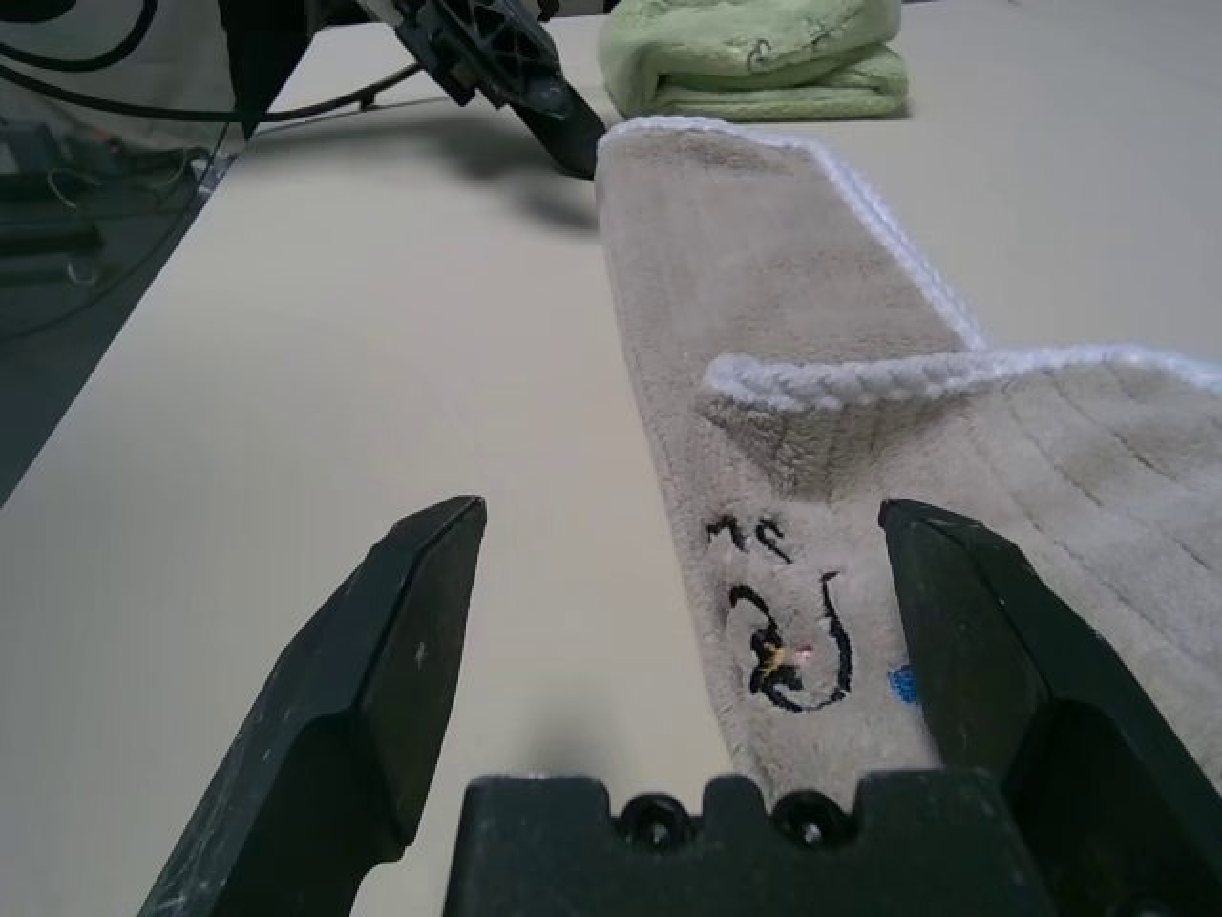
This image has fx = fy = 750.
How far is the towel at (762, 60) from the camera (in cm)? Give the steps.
Real span ~ 17.9 cm
Opposite edges: (600, 60), (902, 60)
Span in pixels = 902 - 600 = 302 px
Distance = focal length * real span / span in pixels = 750 * 17.9 / 302 = 44.5 cm
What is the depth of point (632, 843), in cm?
6.0
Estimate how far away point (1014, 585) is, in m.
0.09
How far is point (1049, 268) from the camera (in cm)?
29.8
